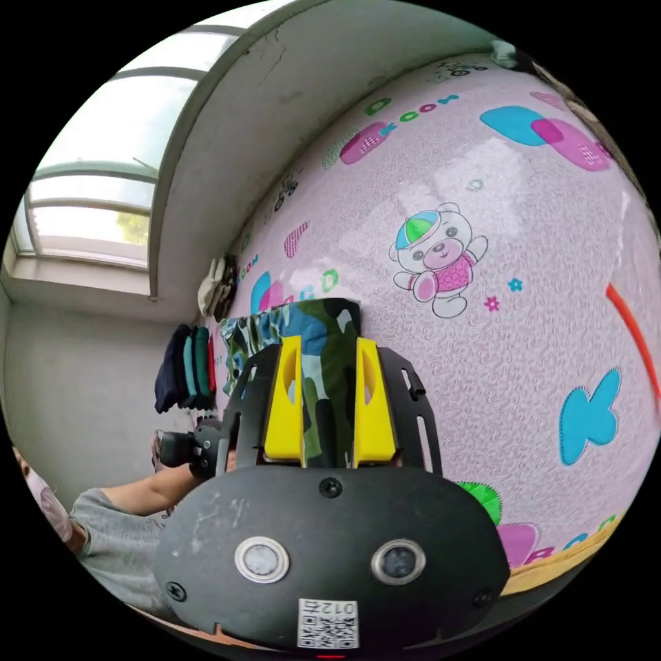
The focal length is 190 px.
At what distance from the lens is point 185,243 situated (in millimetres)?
796

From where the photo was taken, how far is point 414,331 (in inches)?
8.64

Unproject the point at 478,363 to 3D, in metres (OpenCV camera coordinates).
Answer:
(0.150, 0.028, 0.163)

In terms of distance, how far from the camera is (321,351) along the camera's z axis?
233mm

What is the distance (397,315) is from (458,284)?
3.33 inches

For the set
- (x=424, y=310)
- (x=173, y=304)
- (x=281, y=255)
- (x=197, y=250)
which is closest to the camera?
(x=424, y=310)

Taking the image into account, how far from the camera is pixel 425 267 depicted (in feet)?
0.701

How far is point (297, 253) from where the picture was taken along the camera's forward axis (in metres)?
0.425

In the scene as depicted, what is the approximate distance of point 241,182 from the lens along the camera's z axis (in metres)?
0.593

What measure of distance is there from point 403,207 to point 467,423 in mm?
296

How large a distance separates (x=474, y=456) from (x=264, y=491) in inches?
8.59

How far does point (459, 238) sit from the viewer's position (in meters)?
0.182

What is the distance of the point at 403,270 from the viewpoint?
0.235 meters

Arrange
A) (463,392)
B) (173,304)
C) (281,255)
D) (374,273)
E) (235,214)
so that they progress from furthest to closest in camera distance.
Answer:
1. (173,304)
2. (235,214)
3. (281,255)
4. (374,273)
5. (463,392)

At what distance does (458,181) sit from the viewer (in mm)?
176

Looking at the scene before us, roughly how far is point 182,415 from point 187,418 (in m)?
0.066

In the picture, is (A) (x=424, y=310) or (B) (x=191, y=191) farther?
(B) (x=191, y=191)

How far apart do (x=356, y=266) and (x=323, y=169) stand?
0.361m

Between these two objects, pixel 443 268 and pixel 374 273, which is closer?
pixel 443 268

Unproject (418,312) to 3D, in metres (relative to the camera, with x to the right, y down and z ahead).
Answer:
(0.104, -0.028, 0.217)

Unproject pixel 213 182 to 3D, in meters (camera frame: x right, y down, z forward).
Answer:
(-0.487, -0.626, 0.547)

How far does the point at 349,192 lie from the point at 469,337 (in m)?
0.345
